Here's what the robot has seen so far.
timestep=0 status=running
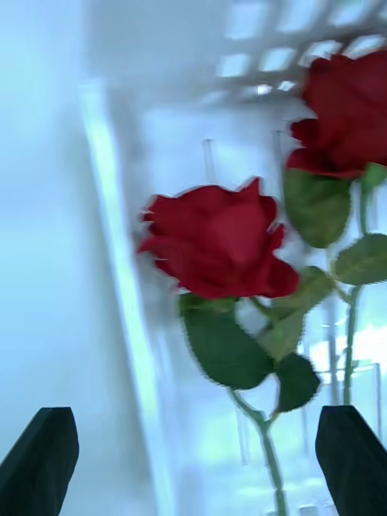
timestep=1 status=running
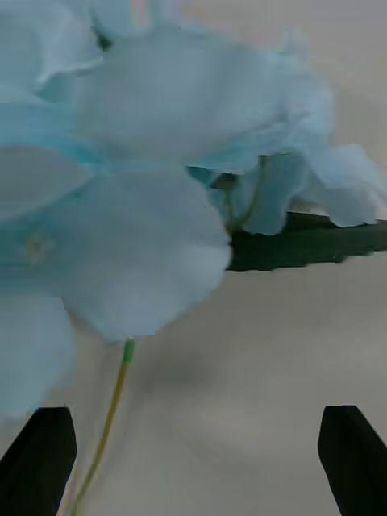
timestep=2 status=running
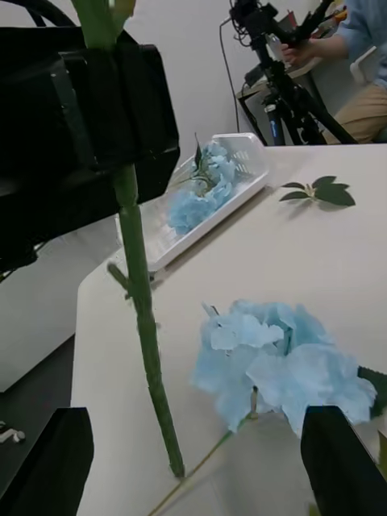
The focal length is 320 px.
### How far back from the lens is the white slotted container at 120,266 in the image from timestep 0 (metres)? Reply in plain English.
0.19 m.

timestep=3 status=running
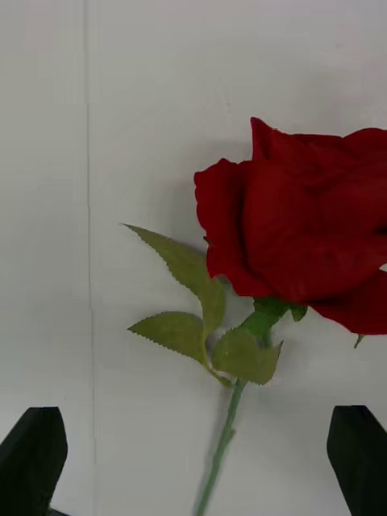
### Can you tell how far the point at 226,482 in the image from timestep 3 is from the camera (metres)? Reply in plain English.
0.24 m or so.

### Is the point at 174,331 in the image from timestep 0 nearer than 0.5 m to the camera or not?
yep

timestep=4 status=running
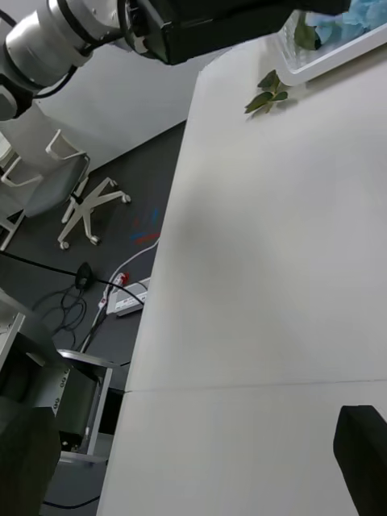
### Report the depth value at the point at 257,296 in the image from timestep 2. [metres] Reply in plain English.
Close to 0.47 m.

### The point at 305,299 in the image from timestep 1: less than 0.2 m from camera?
yep

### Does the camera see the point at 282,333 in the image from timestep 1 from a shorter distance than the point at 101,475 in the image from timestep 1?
yep

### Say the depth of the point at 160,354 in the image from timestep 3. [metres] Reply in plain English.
Around 0.21 m.

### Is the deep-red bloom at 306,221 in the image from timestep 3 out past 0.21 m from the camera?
nope

